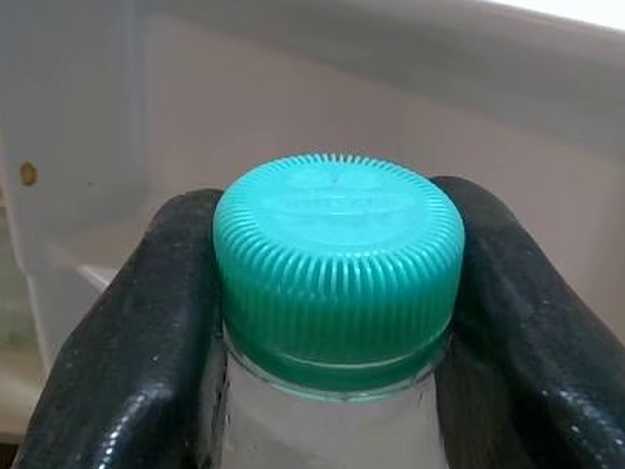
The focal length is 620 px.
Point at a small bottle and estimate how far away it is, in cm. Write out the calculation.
Position in the image: (339, 247)
Edges: (231, 347), (445, 346)
Apparent size = sqrt((445 - 231)**2 + (347 - 346)**2) = 214 px
Real size ~ 2.5 cm
Distance = focal length * real size / apparent size = 620 * 2.5 / 214 = 7.2 cm
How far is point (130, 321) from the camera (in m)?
0.063
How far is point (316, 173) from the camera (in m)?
0.085
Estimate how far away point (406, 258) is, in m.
0.067
